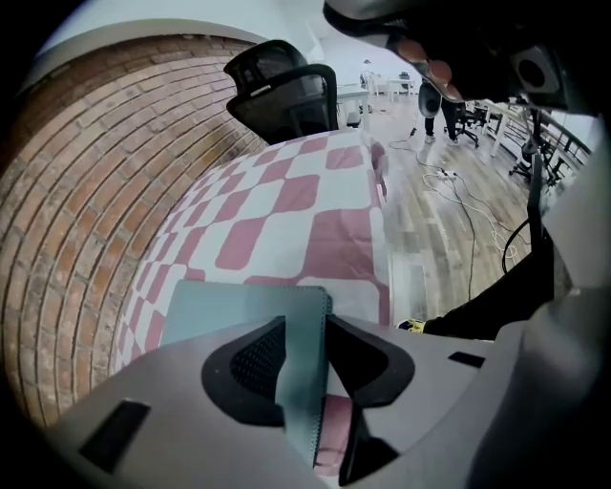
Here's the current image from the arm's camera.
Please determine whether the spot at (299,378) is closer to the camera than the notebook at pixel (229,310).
yes
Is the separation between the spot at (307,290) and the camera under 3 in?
no
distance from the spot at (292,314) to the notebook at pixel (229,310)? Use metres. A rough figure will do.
Best guess: 0.07 m.
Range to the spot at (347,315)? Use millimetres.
Approximately 105 mm.
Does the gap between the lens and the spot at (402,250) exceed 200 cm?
no
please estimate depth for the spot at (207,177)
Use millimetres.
Somewhere near 444 mm.
